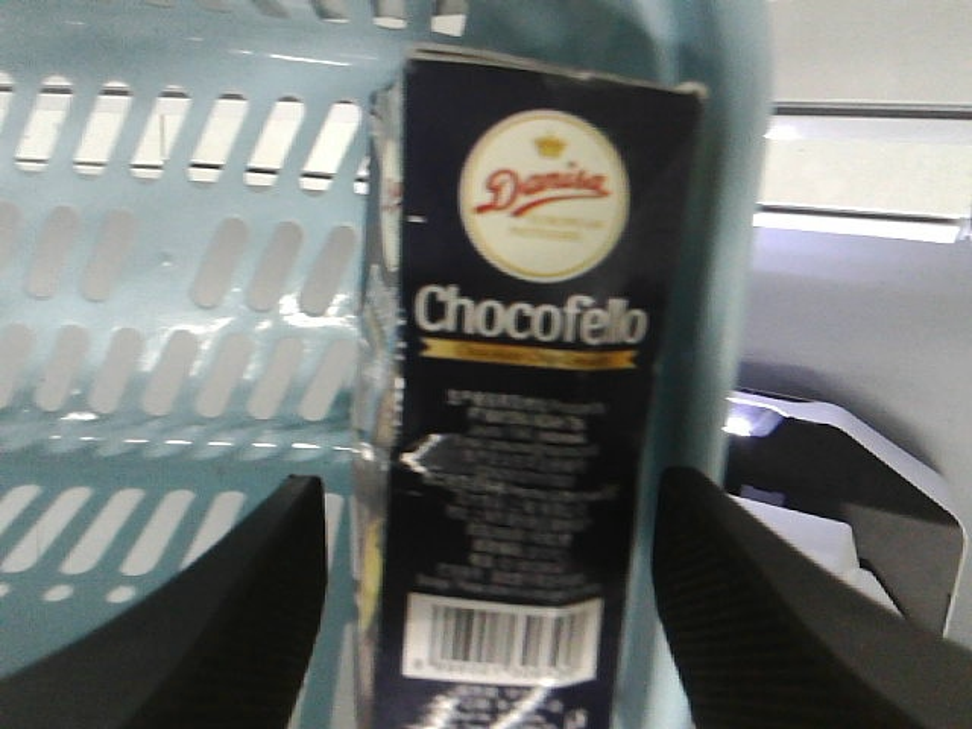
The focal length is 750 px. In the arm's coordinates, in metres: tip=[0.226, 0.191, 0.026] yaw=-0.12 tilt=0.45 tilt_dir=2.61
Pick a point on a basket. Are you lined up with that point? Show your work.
Basket: pixel (184, 166)
Where the gripper would land: (490, 527)
Error right in the picture: about -0.137 m
Error up in the picture: about 0.058 m
Picture right, in the arm's axes = (cos(yaw), sin(yaw)) = (cos(-0.12), sin(-0.12)) = (0.993, -0.120)
Picture up, in the arm's axes = (-sin(yaw), cos(yaw)) = (0.120, 0.993)
Move = error right * picture right + error up * picture up = -0.137 * (0.993, -0.120) + 0.058 * (0.120, 0.993) = (-0.129, 0.074) m
Target = tip + move = (0.226, 0.191) + (-0.129, 0.074) = (0.097, 0.265) m
Length of the move = sqrt((-0.129)^2 + 0.074^2) = 0.149 m
Lined up (within 0.02 m)? 0.149 >= 0.02, so no
